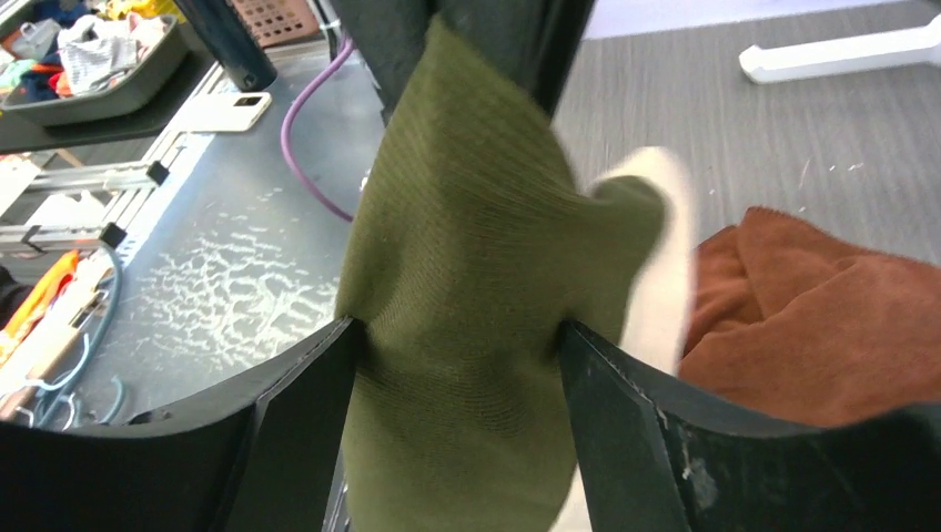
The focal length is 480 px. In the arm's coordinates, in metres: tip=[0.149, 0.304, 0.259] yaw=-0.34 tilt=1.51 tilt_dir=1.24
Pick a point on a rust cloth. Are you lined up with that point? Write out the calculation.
Rust cloth: at (815, 343)
Spot straight below the gripper: (536, 493)
Gap right in the picture ≈ 0.187 m
Gap up in the picture ≈ 0.064 m
Picture right, in the arm's axes = (cos(yaw), sin(yaw)) = (cos(-0.34), sin(-0.34)) = (0.943, -0.333)
Picture up, in the arm's axes = (-sin(yaw), cos(yaw)) = (0.333, 0.943)
Move = gap right × picture right + gap up × picture up = 0.187 × (0.943, -0.333) + 0.064 × (0.333, 0.943) = (0.198, -0.002) m
New position = tip + move = (0.149, 0.304) + (0.198, -0.002) = (0.347, 0.302) m
Distance to move = √(0.198² + (-0.002)²) = 0.198 m
Lined up (within 0.02 m)? 0.198 ≥ 0.02, so no
